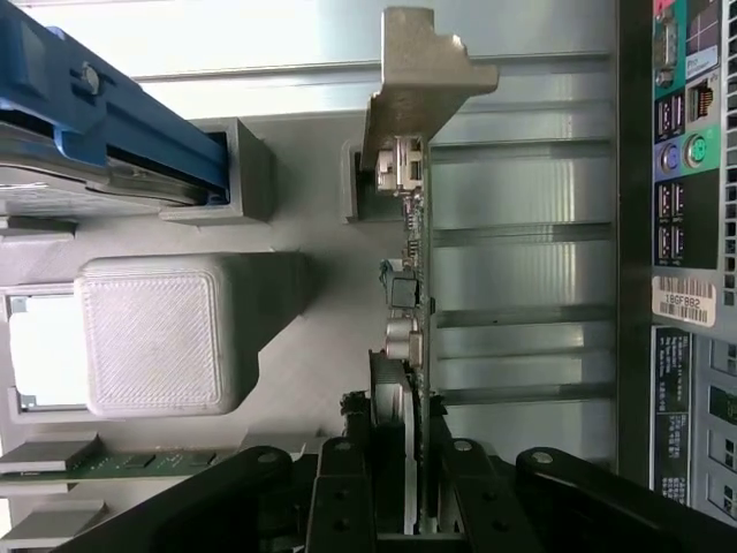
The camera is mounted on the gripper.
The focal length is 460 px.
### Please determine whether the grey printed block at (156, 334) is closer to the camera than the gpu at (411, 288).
Yes

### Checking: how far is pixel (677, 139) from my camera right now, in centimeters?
Approx. 18 cm

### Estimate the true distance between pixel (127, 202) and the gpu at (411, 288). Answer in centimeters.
Approx. 10 cm

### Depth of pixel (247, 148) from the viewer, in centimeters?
Approx. 18 cm

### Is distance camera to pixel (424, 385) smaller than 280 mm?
Yes

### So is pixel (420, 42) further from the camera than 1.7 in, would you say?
Yes

